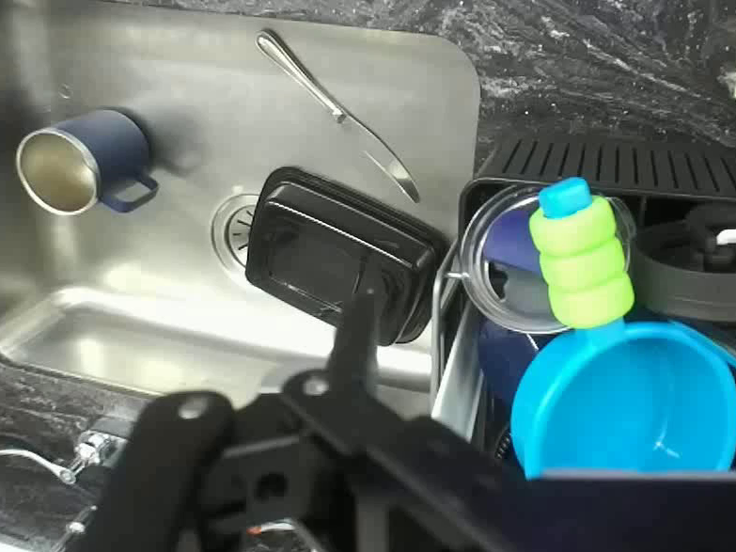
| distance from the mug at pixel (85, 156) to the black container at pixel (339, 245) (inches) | 11.0 |
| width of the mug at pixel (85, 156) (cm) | 8.3 |
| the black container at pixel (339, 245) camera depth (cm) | 70.8 |
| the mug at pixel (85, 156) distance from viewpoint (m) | 0.713 |
